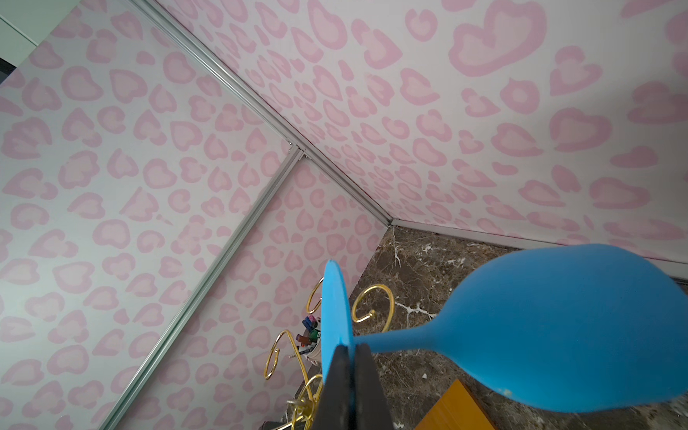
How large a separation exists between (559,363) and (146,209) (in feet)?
2.69

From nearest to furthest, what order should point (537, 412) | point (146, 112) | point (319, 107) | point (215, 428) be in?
point (537, 412)
point (319, 107)
point (146, 112)
point (215, 428)

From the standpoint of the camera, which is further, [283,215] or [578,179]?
[283,215]

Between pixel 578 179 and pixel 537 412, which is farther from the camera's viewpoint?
pixel 537 412

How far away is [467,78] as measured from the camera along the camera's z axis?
31.9cm

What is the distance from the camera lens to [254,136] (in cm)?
76.1

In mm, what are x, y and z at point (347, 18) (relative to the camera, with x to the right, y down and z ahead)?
(6, -255, 357)

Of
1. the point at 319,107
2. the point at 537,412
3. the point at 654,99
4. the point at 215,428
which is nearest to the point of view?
the point at 654,99

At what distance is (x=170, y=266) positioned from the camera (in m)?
0.70

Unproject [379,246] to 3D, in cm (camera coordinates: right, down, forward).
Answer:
(12.2, 9.9, 88.3)

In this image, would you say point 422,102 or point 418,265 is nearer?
point 422,102

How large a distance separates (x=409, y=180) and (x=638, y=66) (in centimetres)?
42.4

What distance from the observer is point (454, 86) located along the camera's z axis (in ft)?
1.12

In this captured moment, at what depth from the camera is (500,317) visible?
0.398 feet

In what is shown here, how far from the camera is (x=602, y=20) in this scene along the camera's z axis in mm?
204

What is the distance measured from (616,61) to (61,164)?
3.138 feet

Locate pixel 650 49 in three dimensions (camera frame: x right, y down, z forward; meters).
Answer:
(0.247, -0.125, 0.201)

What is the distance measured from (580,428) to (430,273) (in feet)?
1.16

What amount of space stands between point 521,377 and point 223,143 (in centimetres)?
78.2

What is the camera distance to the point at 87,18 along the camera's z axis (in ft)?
1.95

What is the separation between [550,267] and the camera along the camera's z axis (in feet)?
0.42

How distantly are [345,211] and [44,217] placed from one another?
743 mm

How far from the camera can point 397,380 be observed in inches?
22.08
